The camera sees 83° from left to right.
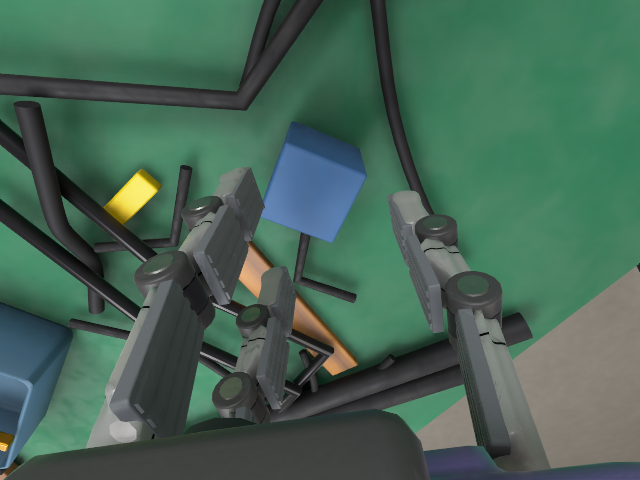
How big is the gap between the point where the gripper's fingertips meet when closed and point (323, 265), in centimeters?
14.6

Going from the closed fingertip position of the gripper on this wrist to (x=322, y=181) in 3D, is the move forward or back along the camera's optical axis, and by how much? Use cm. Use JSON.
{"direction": "forward", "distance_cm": 5.3}

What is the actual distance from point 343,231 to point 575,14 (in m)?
0.19

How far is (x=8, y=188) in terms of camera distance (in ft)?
0.87

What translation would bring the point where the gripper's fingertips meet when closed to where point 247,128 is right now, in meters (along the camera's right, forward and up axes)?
(-0.054, 0.087, 0.078)

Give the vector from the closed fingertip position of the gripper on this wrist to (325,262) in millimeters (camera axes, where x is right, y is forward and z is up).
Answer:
(-1, 143, -15)

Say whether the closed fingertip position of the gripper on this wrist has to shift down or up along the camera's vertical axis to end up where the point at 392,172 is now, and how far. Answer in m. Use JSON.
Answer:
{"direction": "up", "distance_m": 0.051}

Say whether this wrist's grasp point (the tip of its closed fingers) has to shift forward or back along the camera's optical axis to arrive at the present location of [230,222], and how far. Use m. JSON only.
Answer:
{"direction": "back", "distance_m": 0.033}

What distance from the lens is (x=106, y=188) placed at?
0.26 m

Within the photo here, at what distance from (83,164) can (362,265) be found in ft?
0.72

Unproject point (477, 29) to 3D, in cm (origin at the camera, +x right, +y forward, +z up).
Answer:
(9.1, 21.0, 12.2)

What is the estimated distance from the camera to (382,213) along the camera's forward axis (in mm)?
273

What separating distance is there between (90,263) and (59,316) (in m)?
0.09

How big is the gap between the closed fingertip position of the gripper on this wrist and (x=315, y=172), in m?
0.07

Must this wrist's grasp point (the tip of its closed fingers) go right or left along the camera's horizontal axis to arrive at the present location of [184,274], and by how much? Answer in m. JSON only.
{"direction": "left", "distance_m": 0.042}

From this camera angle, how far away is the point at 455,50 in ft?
0.71

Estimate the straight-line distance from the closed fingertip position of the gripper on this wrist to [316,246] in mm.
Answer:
135

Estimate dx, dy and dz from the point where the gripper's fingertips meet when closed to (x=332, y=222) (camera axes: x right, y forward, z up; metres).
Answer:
(0.002, 0.066, 0.014)

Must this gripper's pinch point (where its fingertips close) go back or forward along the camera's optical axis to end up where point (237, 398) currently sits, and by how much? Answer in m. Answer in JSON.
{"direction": "back", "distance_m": 0.033}

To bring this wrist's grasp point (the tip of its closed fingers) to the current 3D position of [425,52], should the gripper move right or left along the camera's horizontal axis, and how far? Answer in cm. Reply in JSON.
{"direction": "right", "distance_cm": 5.7}
